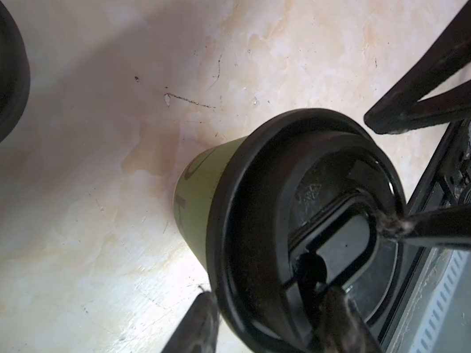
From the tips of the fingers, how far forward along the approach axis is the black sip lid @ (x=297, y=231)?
0.009 metres.
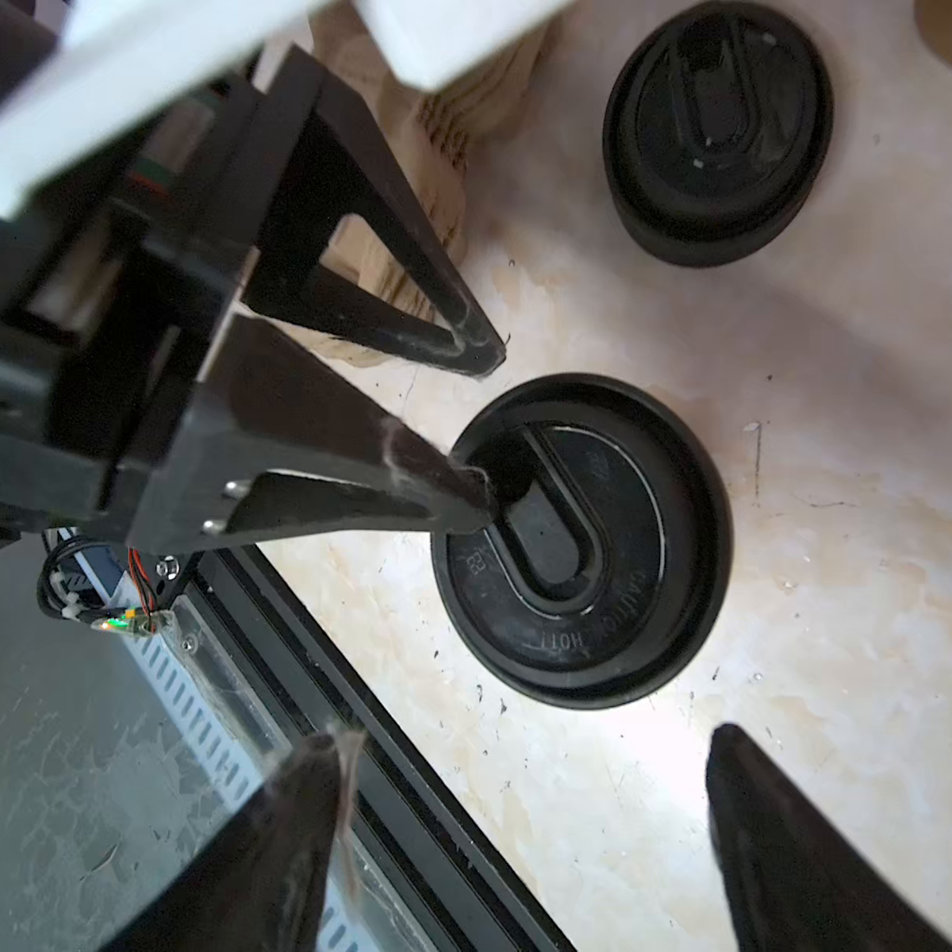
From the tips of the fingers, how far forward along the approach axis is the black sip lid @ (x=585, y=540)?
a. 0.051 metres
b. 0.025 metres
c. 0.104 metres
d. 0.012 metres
a
